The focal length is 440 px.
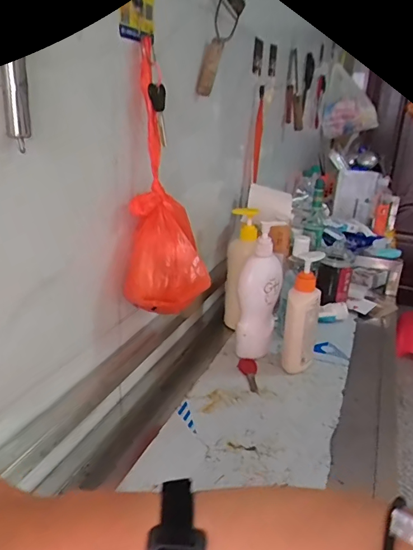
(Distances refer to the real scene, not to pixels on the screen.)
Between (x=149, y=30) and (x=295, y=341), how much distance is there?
45.8 cm

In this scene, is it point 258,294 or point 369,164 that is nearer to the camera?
point 258,294

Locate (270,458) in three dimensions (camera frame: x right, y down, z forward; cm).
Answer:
(7.5, 21.7, 52.1)

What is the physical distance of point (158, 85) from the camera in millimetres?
495

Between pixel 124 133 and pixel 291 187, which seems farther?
pixel 291 187

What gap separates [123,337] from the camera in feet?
1.909

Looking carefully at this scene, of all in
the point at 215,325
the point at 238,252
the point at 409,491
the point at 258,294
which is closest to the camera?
the point at 258,294

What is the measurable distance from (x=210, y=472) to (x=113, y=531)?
0.786 ft

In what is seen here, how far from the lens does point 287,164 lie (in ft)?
4.154

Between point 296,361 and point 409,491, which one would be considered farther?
point 409,491

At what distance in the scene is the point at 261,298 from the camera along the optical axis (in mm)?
678

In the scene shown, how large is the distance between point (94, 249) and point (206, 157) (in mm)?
546

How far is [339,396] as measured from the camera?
2.075ft

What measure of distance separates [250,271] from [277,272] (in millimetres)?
40

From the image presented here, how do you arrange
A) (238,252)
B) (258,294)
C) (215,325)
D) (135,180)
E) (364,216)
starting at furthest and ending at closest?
(364,216)
(215,325)
(238,252)
(258,294)
(135,180)

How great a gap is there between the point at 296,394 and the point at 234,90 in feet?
2.007

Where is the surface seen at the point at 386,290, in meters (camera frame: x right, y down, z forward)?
(0.411, 0.036, 1.003)

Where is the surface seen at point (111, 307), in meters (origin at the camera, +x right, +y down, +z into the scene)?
(-0.118, 0.040, 0.548)

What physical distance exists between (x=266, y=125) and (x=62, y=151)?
865 millimetres

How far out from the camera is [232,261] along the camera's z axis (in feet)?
2.564

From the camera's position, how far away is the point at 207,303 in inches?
33.86

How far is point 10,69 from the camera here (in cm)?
32.3

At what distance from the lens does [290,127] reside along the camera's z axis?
1154 mm
